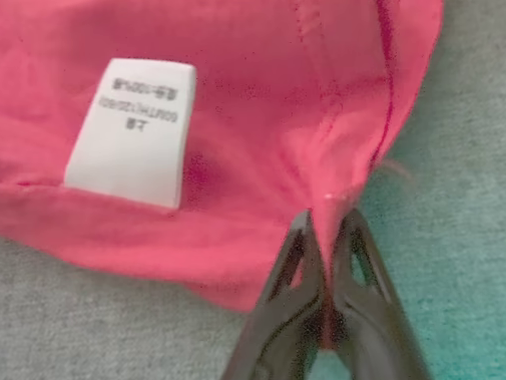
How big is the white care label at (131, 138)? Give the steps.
Actual span ≈ 3.2 cm
Opposite edges: (120, 197), (147, 61)
Apparent span = √((147 - 120)² + (197 - 61)²) = 139 px
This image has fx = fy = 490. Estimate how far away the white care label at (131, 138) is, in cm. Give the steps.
Depth = focal length · actual span / apparent span = 490 · 3.2 / 139 = 11.3 cm
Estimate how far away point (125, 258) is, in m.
0.111
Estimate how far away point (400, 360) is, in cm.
6.6
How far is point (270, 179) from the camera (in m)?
0.115
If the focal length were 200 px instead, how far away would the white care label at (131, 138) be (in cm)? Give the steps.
Depth = focal length · actual span / apparent span = 200 · 3.2 / 139 = 4.6 cm
